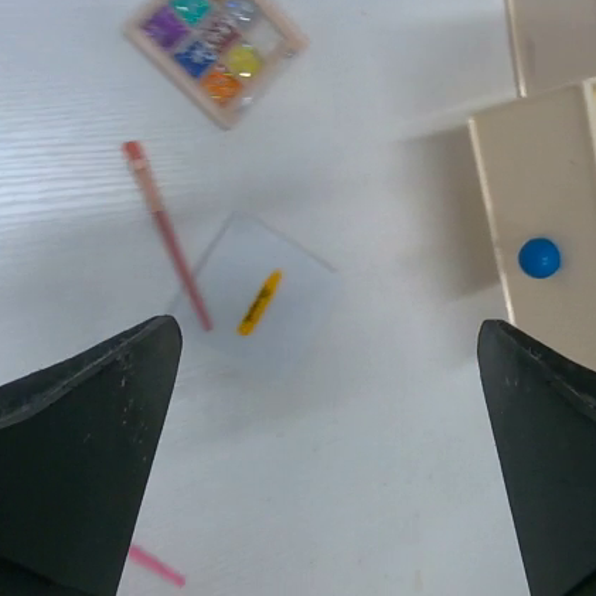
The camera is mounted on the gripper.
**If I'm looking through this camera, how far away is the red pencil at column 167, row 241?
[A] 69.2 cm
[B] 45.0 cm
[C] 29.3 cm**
C

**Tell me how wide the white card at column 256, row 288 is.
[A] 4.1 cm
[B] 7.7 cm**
B

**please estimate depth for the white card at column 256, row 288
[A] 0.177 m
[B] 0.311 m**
B

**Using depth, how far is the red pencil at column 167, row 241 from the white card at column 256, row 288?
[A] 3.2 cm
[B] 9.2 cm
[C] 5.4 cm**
C

